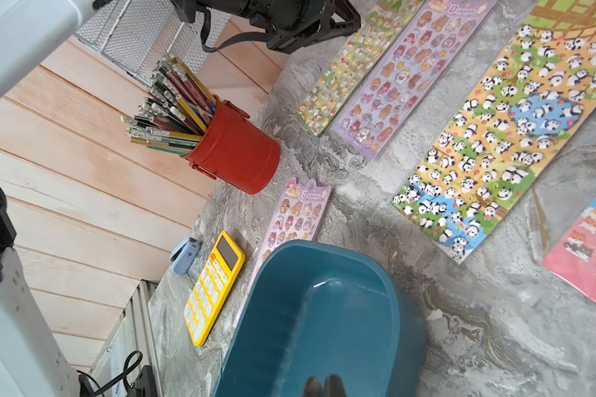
[request] Is the red pencil cup at <236, 154>'s width under 20 centimetres? Return a boolean.
[reply] true
